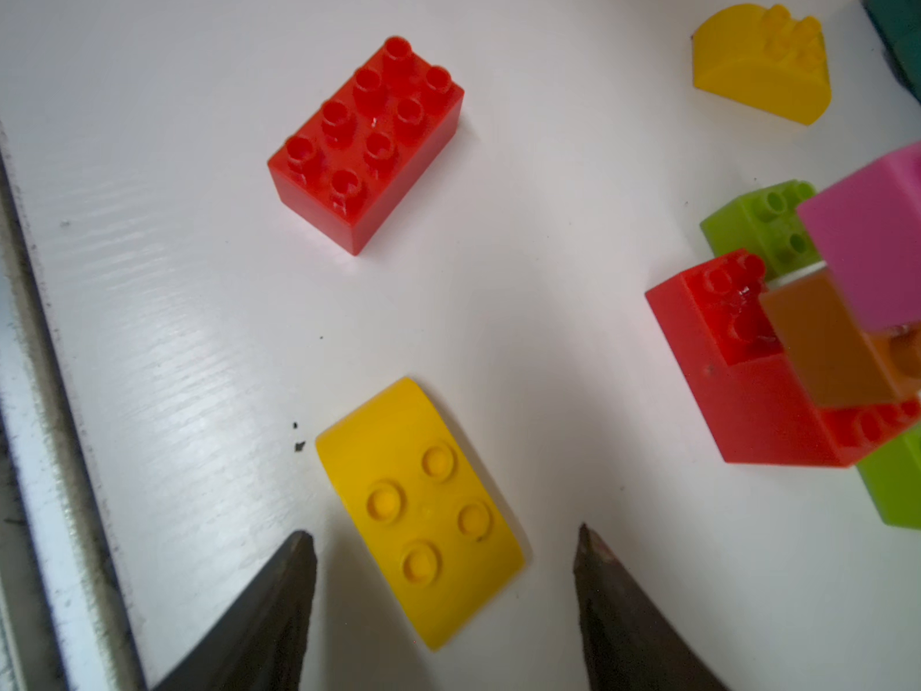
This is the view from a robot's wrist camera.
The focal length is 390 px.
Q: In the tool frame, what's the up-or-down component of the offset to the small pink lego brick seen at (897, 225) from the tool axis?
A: 7.2 cm up.
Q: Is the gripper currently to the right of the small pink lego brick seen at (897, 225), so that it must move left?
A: no
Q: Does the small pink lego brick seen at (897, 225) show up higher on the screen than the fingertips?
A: Yes.
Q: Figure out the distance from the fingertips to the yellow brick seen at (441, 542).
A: Around 0.4 cm to the yellow brick seen at (441, 542).
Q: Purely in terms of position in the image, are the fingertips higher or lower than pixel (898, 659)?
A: In the image, the fingertips appear higher than pixel (898, 659).
